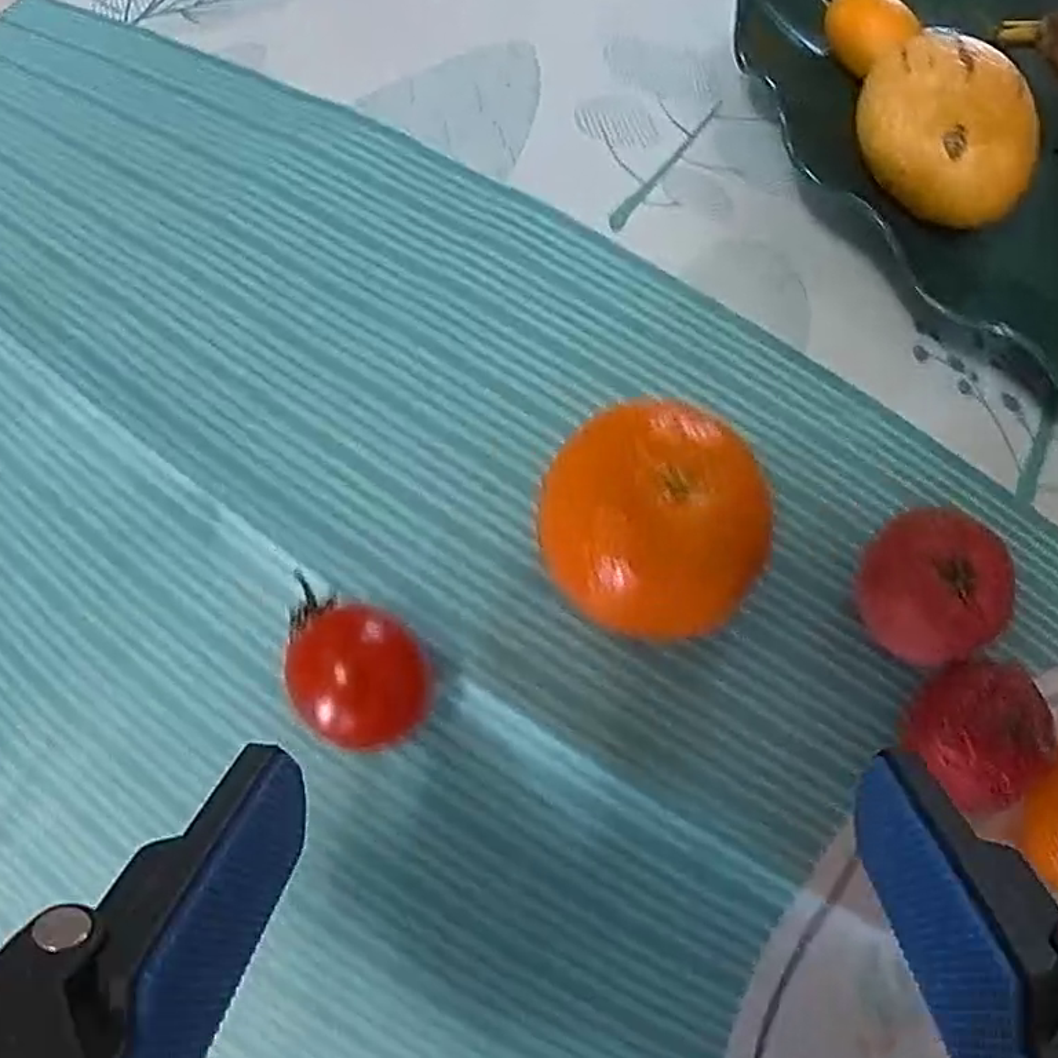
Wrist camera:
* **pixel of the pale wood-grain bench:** Can't see any pale wood-grain bench.
* **cherry tomato position in the image:** <354, 675>
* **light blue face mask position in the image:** No light blue face mask in this image.
